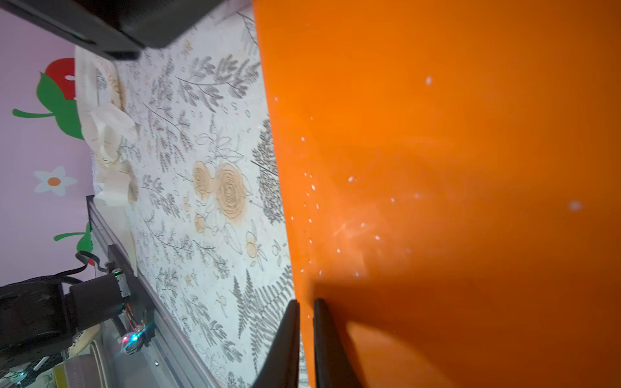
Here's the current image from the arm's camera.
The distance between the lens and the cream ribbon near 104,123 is 299 mm.
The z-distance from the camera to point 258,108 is 132 mm.
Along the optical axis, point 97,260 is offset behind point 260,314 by 261 mm.
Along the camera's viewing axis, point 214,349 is 207 mm out.
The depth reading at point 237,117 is 146 mm.
